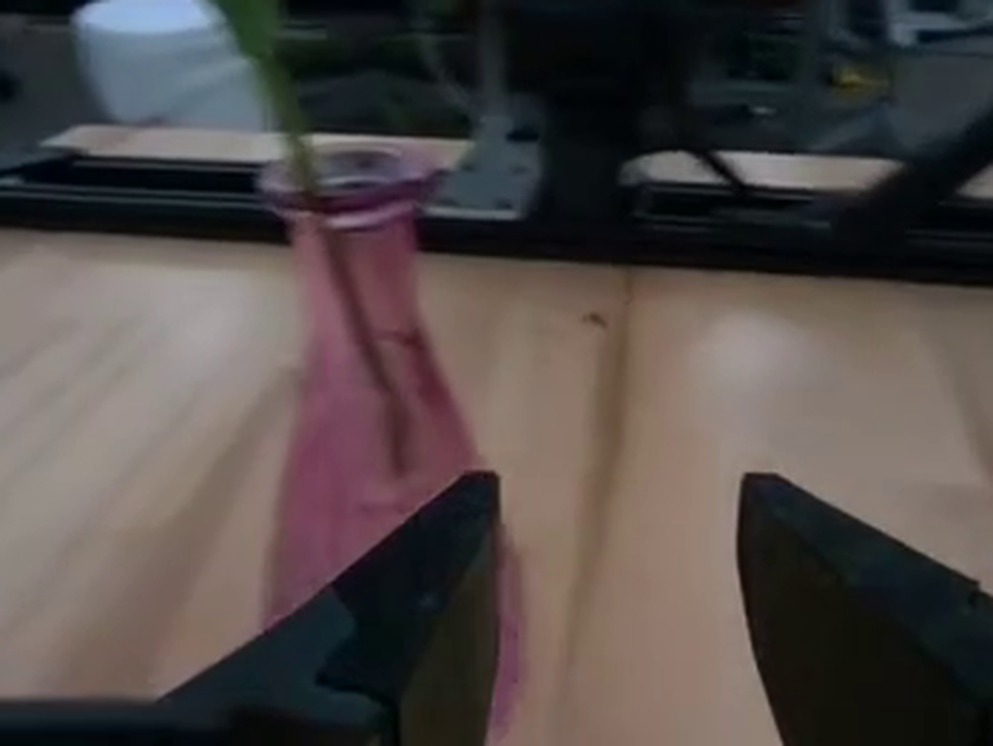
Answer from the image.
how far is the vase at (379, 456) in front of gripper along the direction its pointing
Approx. 9.0 centimetres.
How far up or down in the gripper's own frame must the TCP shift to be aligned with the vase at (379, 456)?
3.5 centimetres down.
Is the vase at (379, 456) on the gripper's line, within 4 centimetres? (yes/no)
No.
